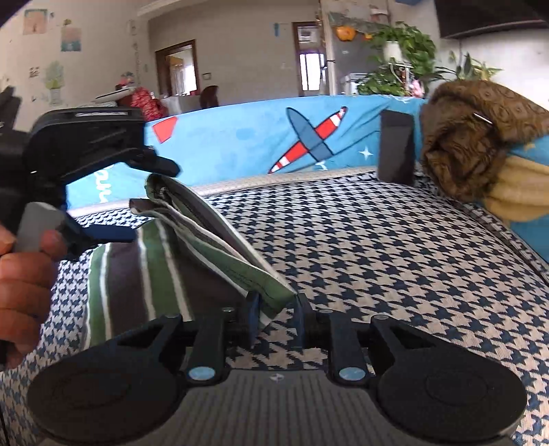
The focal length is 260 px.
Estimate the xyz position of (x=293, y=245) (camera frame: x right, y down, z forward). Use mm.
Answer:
(20, 8, 296)

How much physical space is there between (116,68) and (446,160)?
3.492m

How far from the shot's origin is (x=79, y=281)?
28.3cm

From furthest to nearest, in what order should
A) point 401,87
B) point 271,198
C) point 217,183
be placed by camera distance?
point 401,87 → point 217,183 → point 271,198

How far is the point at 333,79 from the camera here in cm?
189.8

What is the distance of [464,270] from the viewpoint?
21.1cm

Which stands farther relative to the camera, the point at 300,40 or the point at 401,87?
the point at 300,40

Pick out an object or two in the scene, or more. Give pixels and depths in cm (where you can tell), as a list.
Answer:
- houndstooth cushion (395, 261): 24.5 cm
- brown fuzzy cloth (474, 137): 23.5 cm
- striped garment (219, 247)

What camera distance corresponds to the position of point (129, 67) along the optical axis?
2393 millimetres

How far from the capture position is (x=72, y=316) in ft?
0.728

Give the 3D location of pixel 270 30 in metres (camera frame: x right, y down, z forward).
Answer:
(-0.093, -3.461, 3.213)

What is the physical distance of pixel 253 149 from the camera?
49.4 cm

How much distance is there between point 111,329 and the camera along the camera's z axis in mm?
180

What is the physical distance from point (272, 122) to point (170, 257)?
0.367 metres

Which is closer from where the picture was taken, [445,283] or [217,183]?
[445,283]

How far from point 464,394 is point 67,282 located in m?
0.431

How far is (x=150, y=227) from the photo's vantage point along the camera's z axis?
10.80 inches

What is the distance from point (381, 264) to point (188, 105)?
8.344 ft
